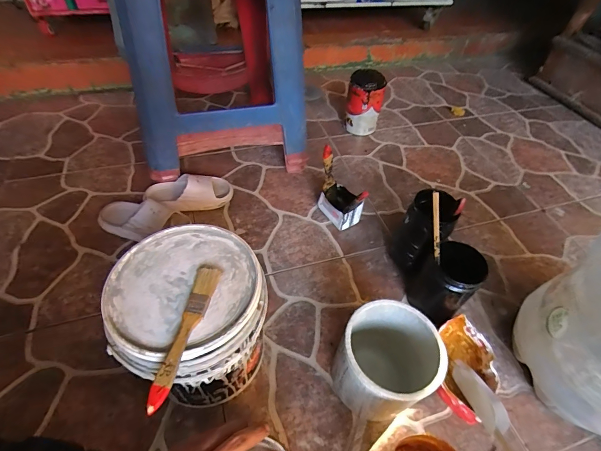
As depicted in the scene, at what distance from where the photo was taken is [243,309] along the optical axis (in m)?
0.37

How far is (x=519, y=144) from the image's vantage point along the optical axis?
1.02 metres

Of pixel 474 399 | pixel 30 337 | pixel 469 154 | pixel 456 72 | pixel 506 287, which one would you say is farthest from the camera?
pixel 456 72

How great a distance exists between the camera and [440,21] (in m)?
1.44

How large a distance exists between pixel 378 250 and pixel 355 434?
1.136 feet

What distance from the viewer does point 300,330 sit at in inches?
22.13

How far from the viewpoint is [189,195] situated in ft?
2.31

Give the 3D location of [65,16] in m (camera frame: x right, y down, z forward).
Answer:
(-0.754, -0.671, 1.050)

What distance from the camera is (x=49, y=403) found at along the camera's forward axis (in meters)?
0.47

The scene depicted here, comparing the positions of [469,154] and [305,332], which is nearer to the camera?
[305,332]

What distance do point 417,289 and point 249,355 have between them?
32.3 cm

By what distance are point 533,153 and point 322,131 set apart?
2.099ft

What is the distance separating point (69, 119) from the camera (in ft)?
3.09

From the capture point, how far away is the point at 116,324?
35.5cm

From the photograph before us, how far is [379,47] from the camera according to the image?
1.34 meters

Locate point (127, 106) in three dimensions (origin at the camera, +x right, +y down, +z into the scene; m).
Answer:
(-0.531, -0.365, 1.006)

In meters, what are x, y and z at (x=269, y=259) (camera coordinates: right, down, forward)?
(-0.063, 0.068, 0.659)

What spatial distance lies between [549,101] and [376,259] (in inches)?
44.82

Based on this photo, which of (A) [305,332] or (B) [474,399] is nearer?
(B) [474,399]

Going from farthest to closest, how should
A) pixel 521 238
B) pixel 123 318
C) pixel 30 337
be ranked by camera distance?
pixel 521 238 → pixel 30 337 → pixel 123 318

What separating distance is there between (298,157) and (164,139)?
1.010 feet

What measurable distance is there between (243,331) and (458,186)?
0.72 meters

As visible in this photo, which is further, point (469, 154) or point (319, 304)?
point (469, 154)
